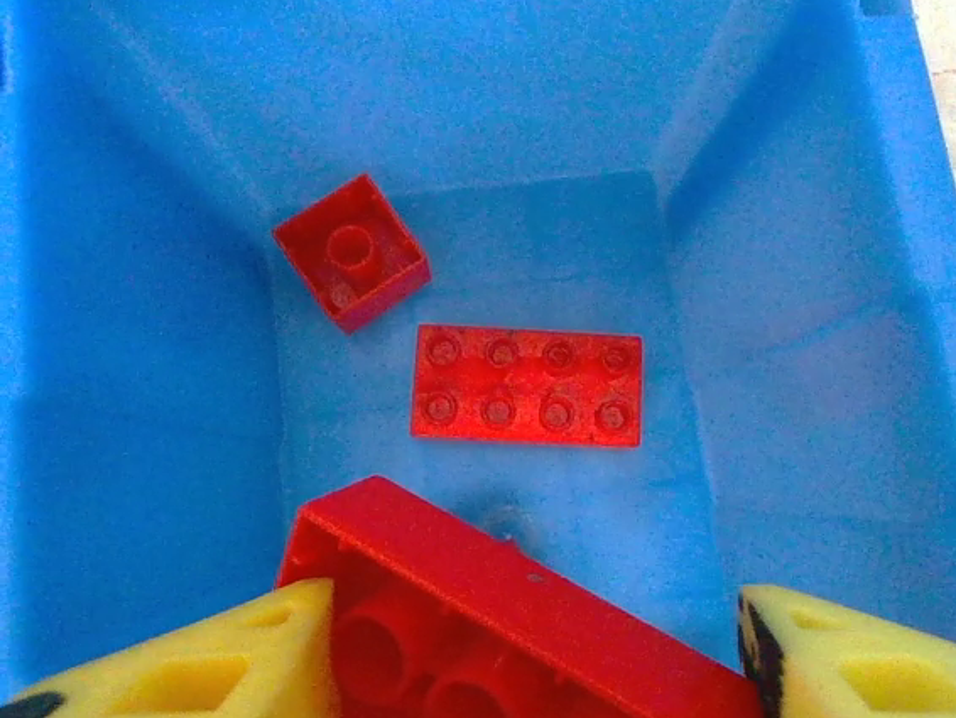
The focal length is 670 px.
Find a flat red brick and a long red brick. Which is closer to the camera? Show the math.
Flat red brick: pixel (527, 386), depth ≈ 18.9 cm
Long red brick: pixel (526, 658), depth ≈ 8.4 cm
Comparison: 8.4 < 18.9
Answer: long red brick
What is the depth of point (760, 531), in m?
0.17
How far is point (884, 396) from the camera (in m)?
0.12
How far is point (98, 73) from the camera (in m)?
0.12
